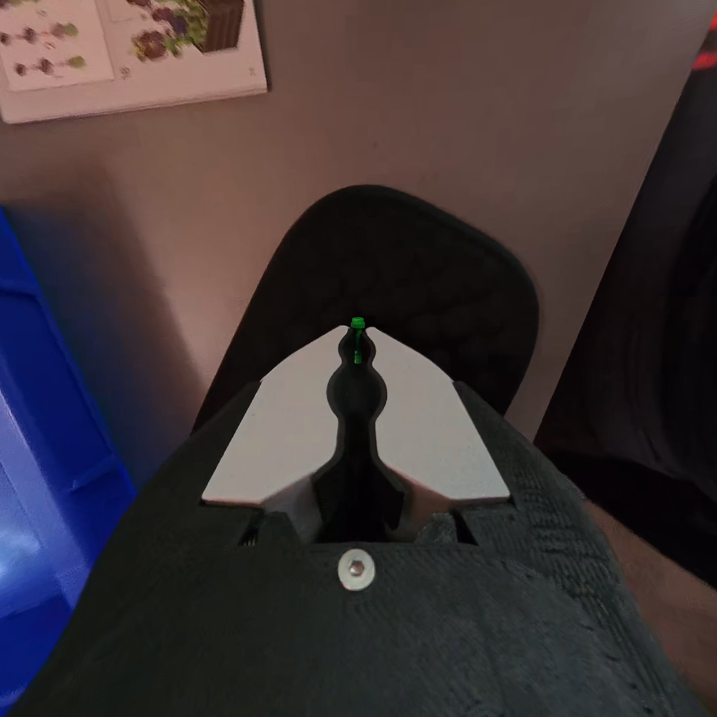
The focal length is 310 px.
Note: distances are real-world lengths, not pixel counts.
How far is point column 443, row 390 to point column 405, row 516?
3.6 cm
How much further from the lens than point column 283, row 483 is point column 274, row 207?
8.1 cm
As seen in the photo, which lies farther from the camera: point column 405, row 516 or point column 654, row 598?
Point column 654, row 598
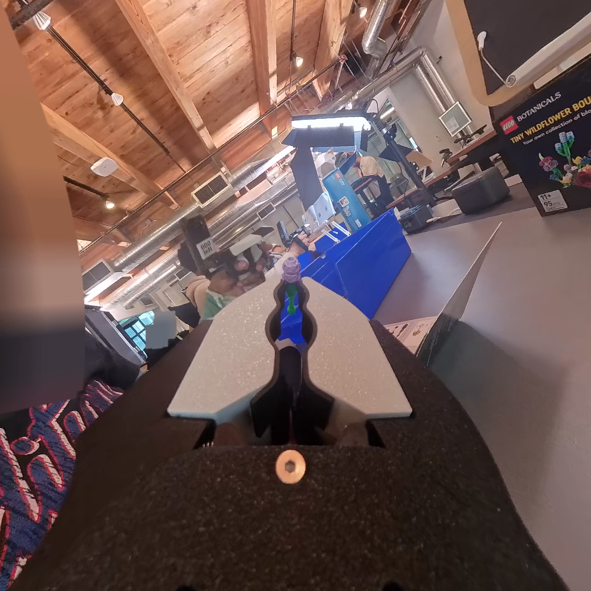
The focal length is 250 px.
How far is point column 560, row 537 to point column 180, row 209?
522.7 cm
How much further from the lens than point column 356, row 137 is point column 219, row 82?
257.3 cm
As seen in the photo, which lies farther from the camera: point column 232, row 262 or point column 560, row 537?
Point column 232, row 262
